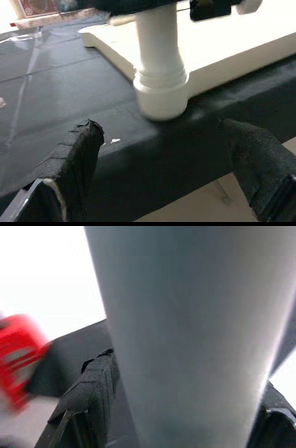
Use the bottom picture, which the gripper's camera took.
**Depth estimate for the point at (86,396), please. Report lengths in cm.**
About 6.4 centimeters

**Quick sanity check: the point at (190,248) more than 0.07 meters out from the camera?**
No

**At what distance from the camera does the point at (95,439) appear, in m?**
About 0.064 meters

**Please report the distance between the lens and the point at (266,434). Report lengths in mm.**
About 61 millimeters

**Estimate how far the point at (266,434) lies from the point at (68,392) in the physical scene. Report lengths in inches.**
About 2.7 inches

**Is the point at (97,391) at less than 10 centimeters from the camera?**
Yes

